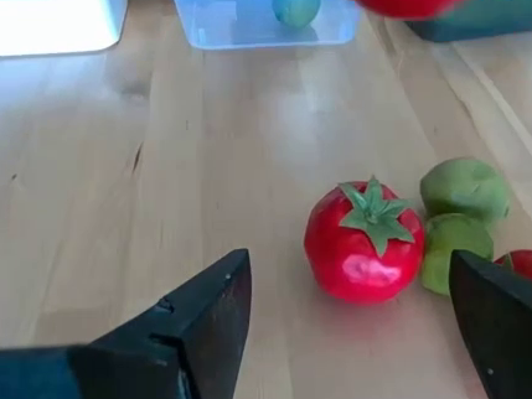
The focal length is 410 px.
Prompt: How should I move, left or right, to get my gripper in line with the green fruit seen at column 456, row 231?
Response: To grasp the green fruit seen at column 456, row 231, the jaws have to slide right.

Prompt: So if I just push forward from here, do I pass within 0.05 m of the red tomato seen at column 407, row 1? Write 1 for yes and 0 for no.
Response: 0

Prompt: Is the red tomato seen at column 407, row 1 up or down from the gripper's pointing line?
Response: For pointing at the red tomato seen at column 407, row 1, the required vertical shift in the gripper's own frame is up.

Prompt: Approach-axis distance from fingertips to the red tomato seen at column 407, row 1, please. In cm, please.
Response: The fingertips would come level with the red tomato seen at column 407, row 1 after a forward move of 8 cm.

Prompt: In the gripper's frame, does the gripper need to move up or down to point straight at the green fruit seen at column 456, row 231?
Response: For pointing at the green fruit seen at column 456, row 231, the required vertical shift in the gripper's own frame is down.

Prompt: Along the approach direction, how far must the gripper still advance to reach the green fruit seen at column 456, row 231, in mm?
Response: The forward distance from the fingertips along the tool axis to the green fruit seen at column 456, row 231 is 121 mm.

